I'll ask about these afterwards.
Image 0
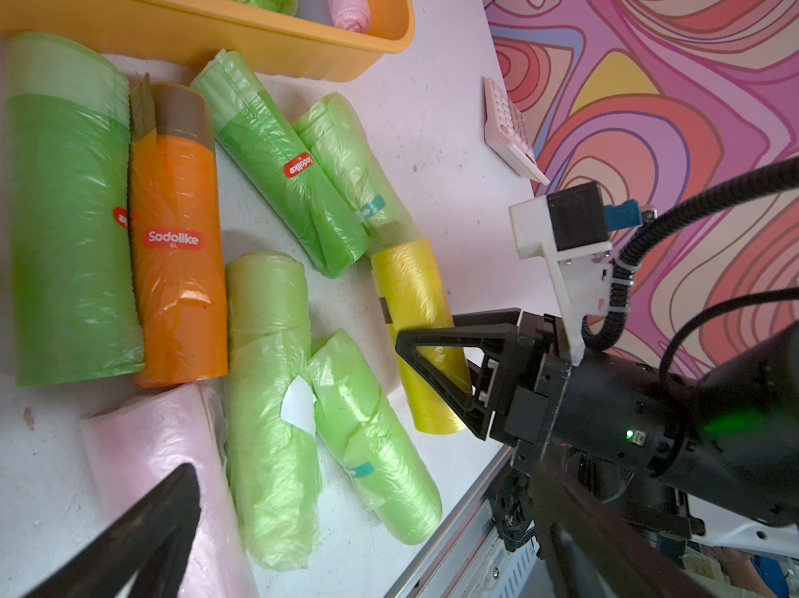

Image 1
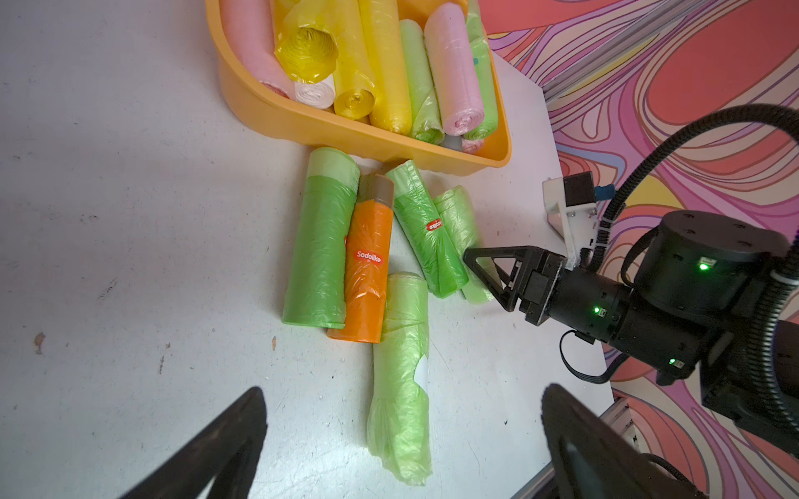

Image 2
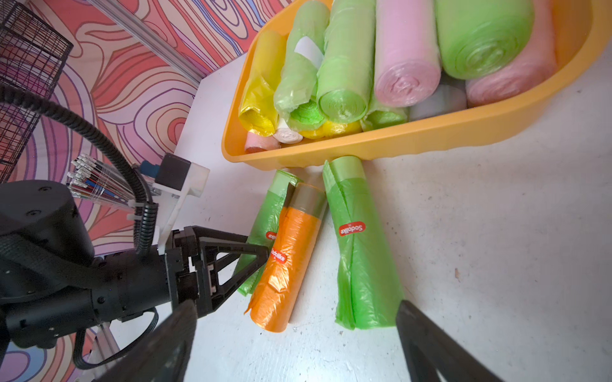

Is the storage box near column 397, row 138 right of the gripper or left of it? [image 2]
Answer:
right
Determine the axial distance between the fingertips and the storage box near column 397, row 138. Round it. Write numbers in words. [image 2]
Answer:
eleven centimetres
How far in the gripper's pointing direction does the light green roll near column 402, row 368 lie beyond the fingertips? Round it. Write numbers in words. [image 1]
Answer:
eleven centimetres
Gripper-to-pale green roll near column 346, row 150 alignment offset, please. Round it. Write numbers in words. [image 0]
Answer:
one centimetre to the left, then seven centimetres up
